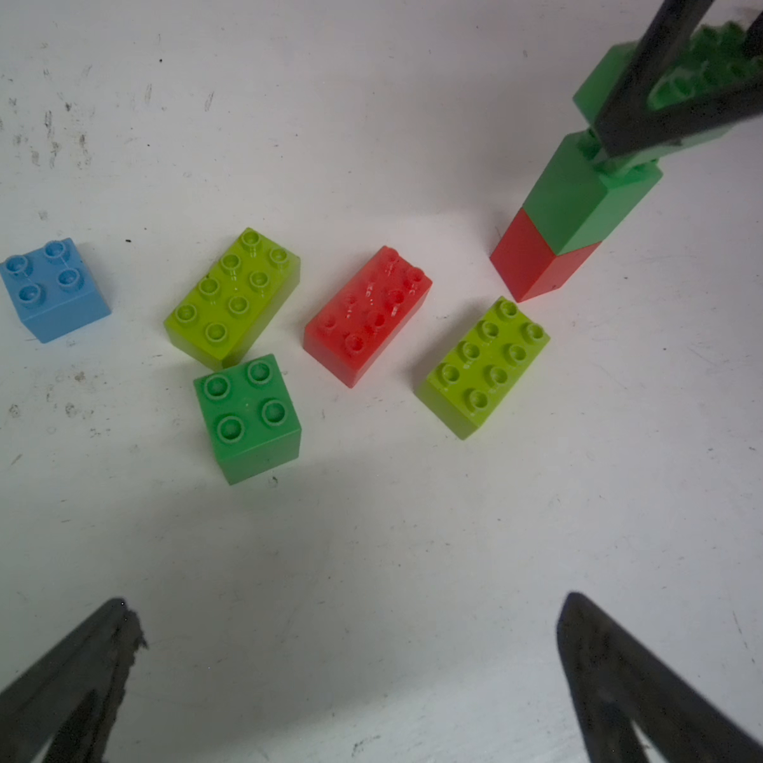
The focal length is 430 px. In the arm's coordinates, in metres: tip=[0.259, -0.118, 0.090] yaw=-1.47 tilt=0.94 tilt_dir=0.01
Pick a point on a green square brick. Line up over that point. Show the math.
Green square brick: at (250, 417)
Where the gripper would land: (323, 612)
Offset right in the image ≈ -0.030 m
Offset up in the image ≈ 0.059 m
Image right, in the arm's axes = (cos(yaw), sin(yaw)) = (cos(-1.47), sin(-1.47)) = (0.101, -0.995)
Image up, in the arm's axes = (-sin(yaw), cos(yaw)) = (0.995, 0.101)
Move = offset right · image right + offset up · image up = -0.030 · (0.101, -0.995) + 0.059 · (0.995, 0.101) = (0.056, 0.036) m
Target = tip + move = (0.259, -0.118) + (0.056, 0.036) = (0.315, -0.082) m
Distance to move = √(0.056² + 0.036²) = 0.067 m
Lined up already (within 0.02 m)? 0.067 ≥ 0.02, so no
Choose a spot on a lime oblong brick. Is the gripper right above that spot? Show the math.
Lime oblong brick: at (221, 316)
Where the gripper would land: (323, 612)
Offset right in the image ≈ -0.050 m
Offset up in the image ≈ 0.111 m
Image right, in the arm's axes = (cos(yaw), sin(yaw)) = (cos(-1.47), sin(-1.47)) = (0.101, -0.995)
Image up, in the arm's axes = (-sin(yaw), cos(yaw)) = (0.995, 0.101)
Move = offset right · image right + offset up · image up = -0.050 · (0.101, -0.995) + 0.111 · (0.995, 0.101) = (0.105, 0.061) m
Target = tip + move = (0.259, -0.118) + (0.105, 0.061) = (0.364, -0.057) m
Distance to move = √(0.105² + 0.061²) = 0.121 m
Lined up (within 0.02 m)? 0.121 ≥ 0.02, so no
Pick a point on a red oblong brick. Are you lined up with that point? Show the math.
Red oblong brick: at (348, 335)
Where the gripper would land: (323, 612)
Offset right in the image ≈ 0.008 m
Offset up in the image ≈ 0.106 m
Image right, in the arm's axes = (cos(yaw), sin(yaw)) = (cos(-1.47), sin(-1.47)) = (0.101, -0.995)
Image up, in the arm's axes = (-sin(yaw), cos(yaw)) = (0.995, 0.101)
Move = offset right · image right + offset up · image up = 0.008 · (0.101, -0.995) + 0.106 · (0.995, 0.101) = (0.106, 0.003) m
Target = tip + move = (0.259, -0.118) + (0.106, 0.003) = (0.365, -0.115) m
Distance to move = √(0.106² + 0.003²) = 0.106 m
Lined up (within 0.02 m)? 0.106 ≥ 0.02, so no
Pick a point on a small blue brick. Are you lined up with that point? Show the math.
Small blue brick: at (47, 279)
Where the gripper would land: (323, 612)
Offset right in the image ≈ -0.124 m
Offset up in the image ≈ 0.121 m
Image right, in the arm's axes = (cos(yaw), sin(yaw)) = (cos(-1.47), sin(-1.47)) = (0.101, -0.995)
Image up, in the arm's axes = (-sin(yaw), cos(yaw)) = (0.995, 0.101)
Move = offset right · image right + offset up · image up = -0.124 · (0.101, -0.995) + 0.121 · (0.995, 0.101) = (0.108, 0.136) m
Target = tip + move = (0.259, -0.118) + (0.108, 0.136) = (0.367, 0.018) m
Distance to move = √(0.108² + 0.136²) = 0.174 m
Lined up (within 0.02 m)? 0.174 ≥ 0.02, so no
